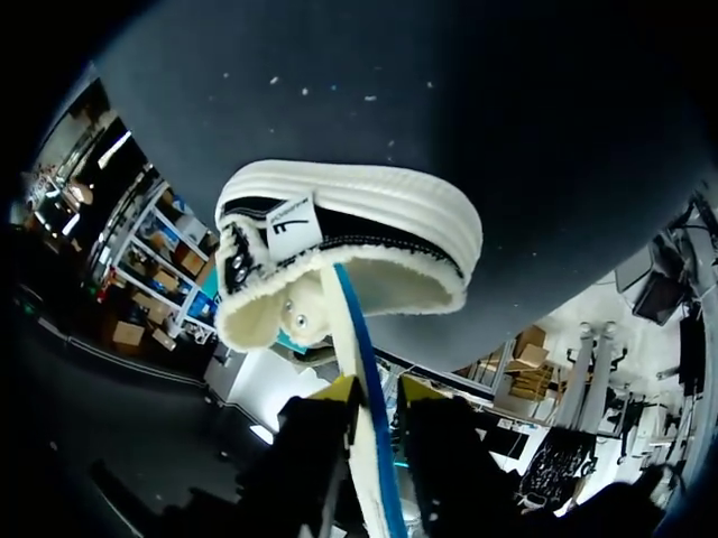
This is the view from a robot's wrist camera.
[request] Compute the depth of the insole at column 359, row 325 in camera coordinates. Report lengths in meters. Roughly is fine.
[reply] 0.11
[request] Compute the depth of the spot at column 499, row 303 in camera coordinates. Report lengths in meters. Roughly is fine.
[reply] 0.19
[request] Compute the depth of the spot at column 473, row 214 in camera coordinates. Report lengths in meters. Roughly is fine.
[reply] 0.12
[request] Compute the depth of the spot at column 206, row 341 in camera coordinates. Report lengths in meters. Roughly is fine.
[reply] 3.68
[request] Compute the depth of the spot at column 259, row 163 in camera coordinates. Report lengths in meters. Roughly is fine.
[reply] 0.16
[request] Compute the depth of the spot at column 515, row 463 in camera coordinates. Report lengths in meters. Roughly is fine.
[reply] 2.08
